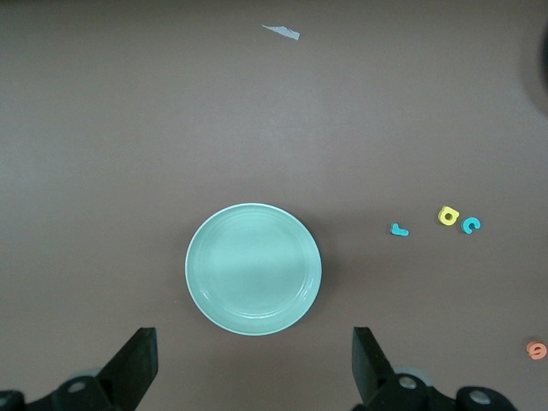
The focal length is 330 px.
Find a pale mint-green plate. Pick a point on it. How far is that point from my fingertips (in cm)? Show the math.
Where the fingertips would meet: pixel (255, 334), depth ≈ 16.4 cm
Pale mint-green plate: pixel (253, 265), depth ≈ 49.9 cm
Ahead = object depth − fingertip depth = 49.9 − 16.4 = 33.5 cm
Right of the fingertips ≈ -2.4 cm
Down from the fingertips ≈ 2.3 cm
Total distance = √(ahead² + right² + down²) = √(33.5² + (-2.4)² + 2.3²) = 33.7 cm
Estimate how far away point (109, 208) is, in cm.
49.6
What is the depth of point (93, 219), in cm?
49.8
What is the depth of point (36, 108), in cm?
47.9
